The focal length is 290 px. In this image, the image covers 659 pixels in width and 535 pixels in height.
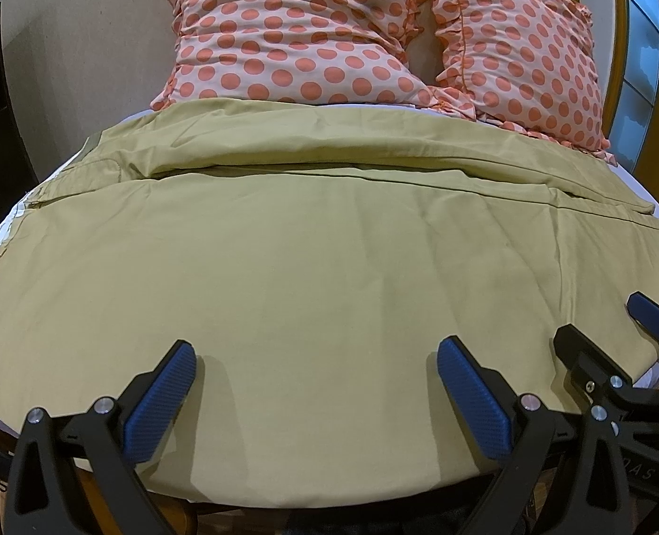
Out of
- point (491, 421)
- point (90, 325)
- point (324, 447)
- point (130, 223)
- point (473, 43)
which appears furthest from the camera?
point (473, 43)

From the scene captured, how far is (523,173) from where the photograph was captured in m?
0.227

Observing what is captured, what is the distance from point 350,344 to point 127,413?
88 millimetres

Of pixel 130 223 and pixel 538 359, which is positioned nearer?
pixel 538 359

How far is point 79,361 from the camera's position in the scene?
0.096 m

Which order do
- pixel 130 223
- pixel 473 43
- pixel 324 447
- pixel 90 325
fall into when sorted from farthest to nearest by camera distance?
pixel 473 43, pixel 130 223, pixel 90 325, pixel 324 447

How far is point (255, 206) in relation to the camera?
0.181 meters

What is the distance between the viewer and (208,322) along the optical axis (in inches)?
4.78

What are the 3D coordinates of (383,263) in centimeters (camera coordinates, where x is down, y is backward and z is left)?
(-0.2, -15.0, -2.8)

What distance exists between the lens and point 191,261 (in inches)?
5.76

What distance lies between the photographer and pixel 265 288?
136mm

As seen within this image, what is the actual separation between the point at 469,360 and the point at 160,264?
156 millimetres

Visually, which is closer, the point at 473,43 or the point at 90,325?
the point at 90,325

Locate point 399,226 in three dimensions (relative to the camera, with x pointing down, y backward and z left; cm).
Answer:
(-2.5, -17.0, -4.3)

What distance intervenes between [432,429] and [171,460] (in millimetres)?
99

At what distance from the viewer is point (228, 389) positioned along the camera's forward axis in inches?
3.99

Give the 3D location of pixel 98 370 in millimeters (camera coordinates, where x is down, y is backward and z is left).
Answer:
(49, -95, 106)

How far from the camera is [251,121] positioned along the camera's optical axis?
0.267 m

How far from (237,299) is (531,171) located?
29.0 centimetres

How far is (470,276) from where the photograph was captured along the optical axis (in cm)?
14.4

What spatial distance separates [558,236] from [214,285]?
0.794ft

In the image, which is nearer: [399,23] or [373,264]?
[373,264]

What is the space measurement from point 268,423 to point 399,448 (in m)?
0.048
